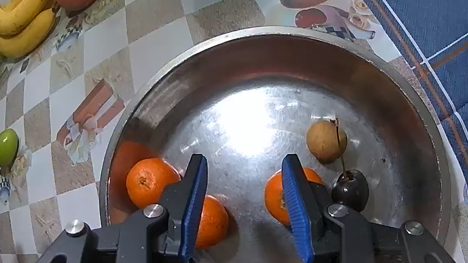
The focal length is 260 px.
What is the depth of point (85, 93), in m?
0.243
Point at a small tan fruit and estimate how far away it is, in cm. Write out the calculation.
Position in the image: (323, 141)
Opposite edges: (312, 154), (336, 130)
Size in the image = sqrt((336 - 312)^2 + (154 - 130)^2) = 34 px
Actual size: about 2.1 cm
Depth = focal length * actual size / size in the image = 260 * 2.1 / 34 = 16.1 cm
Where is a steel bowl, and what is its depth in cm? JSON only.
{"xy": [393, 78], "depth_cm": 14.3}
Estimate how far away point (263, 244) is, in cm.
15.7
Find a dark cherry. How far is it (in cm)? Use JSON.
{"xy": [350, 189], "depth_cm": 13.8}
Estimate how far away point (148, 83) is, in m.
0.186
